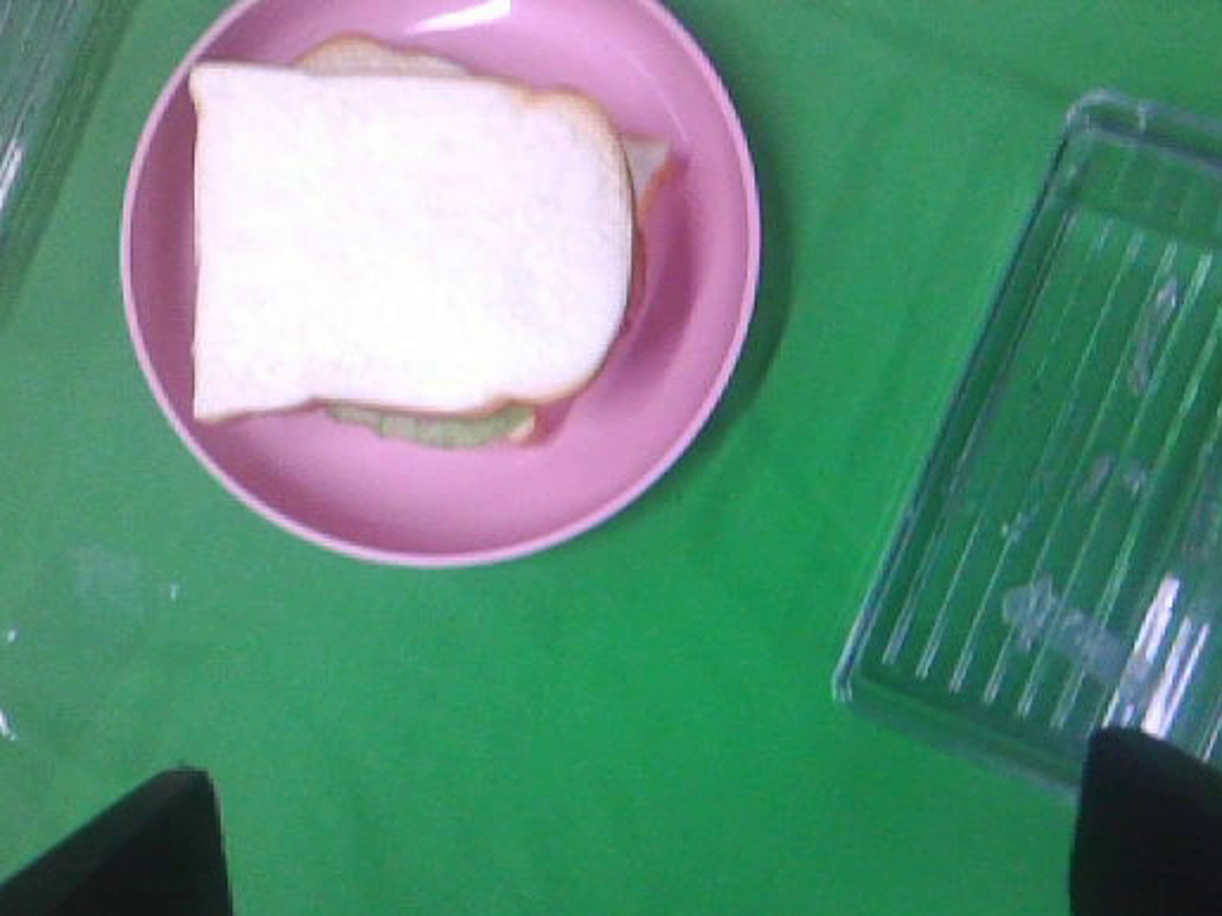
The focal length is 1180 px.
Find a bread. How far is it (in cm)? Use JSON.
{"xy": [414, 238], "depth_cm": 34.6}
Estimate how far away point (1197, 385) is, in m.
0.38
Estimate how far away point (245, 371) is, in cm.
34.7
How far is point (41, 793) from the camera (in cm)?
42.1
